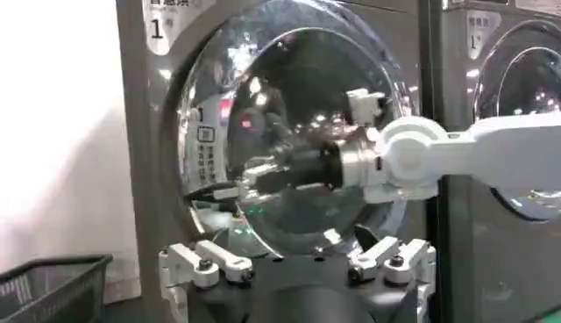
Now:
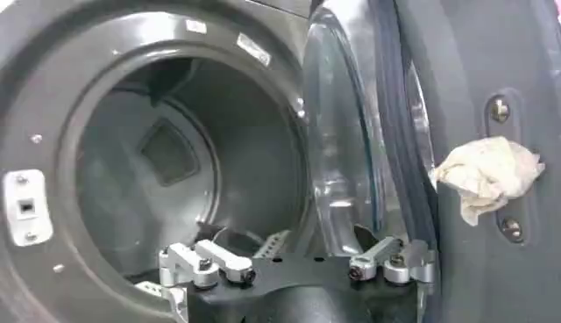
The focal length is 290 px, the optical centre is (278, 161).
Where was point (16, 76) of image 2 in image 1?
[182, 73]
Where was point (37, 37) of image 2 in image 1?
[194, 47]
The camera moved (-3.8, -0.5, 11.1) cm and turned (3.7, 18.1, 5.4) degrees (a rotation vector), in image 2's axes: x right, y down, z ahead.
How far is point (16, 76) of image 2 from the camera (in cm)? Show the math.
In image 1: (182, 73)
Lens distortion: small
Without the rotation = (182, 73) rotated by (-3.7, -18.1, -5.4) degrees = (58, 95)
Shift in x = 58 − 16 = 42 px
Pixels from centre = 58 − 278 = -220 px
Depth = (focal length × move right − pixels from centre × move ahead) ÷ shift = (290 × (-3.8) − (-220) × 11.1) ÷ 42 = (-1102 − (-2442)) ÷ 42 = 1340 ÷ 42 = 31.9 cm
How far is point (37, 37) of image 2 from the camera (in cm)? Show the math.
In image 1: (194, 47)
Lens distortion: small
Without the rotation = (194, 47) rotated by (-3.7, -18.1, -5.4) degrees = (73, 66)
Shift in x = 73 − 37 = 36 px
Pixels from centre = 73 − 278 = -205 px
Depth = (focal length × move right − pixels from centre × move ahead) ÷ shift = (290 × (-3.8) − (-205) × 11.1) ÷ 36 = (-1102 − (-2275.5)) ÷ 36 = 1173.5 ÷ 36 = 32.6 cm
